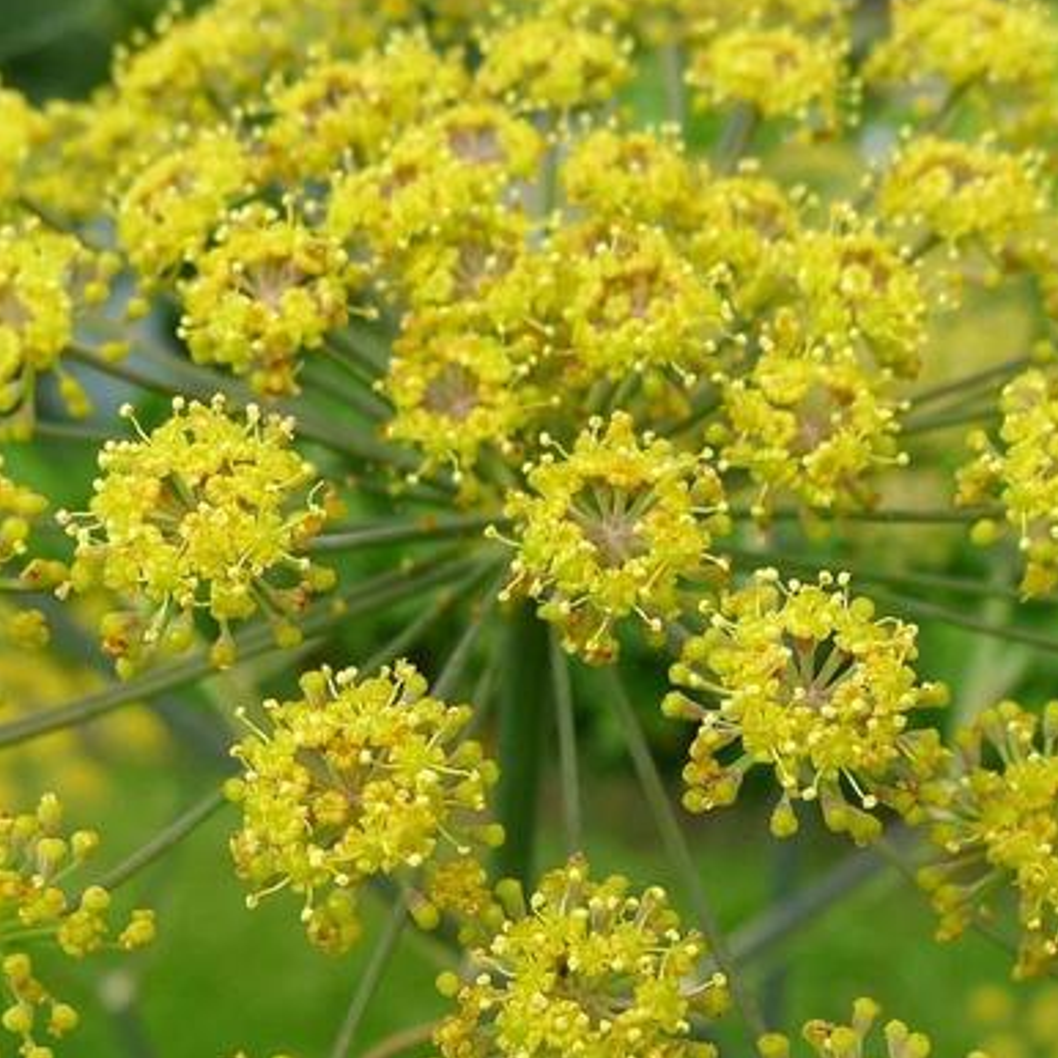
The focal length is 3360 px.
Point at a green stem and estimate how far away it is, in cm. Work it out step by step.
Location: (678, 842)
Endpoints: (607, 667), (757, 1034)
Apparent size = √((757 − 607)² + (1034 − 667)²) = 396 px
Real size ≈ 2.1 cm
Depth = focal length × real size ÷ apparent size = 3360 × 2.1 ÷ 396 = 17.8 cm
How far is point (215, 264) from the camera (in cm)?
18.4
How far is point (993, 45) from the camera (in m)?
0.21
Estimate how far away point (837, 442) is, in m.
0.18
